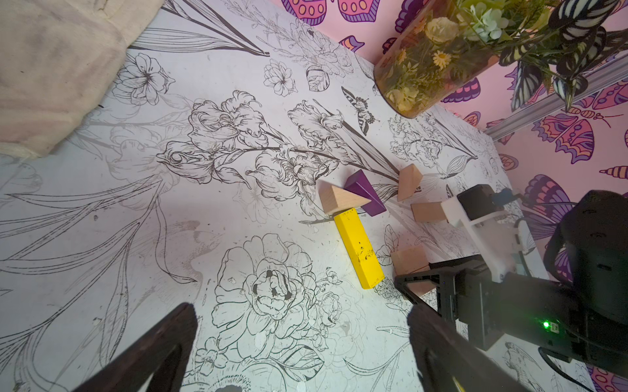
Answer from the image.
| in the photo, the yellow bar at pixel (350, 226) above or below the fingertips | above |
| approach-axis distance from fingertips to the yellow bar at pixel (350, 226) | 0.168 m |
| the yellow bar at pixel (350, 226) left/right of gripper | right |
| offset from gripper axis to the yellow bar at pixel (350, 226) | right: 0.059 m, then down: 0.074 m |
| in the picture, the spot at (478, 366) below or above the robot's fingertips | below |
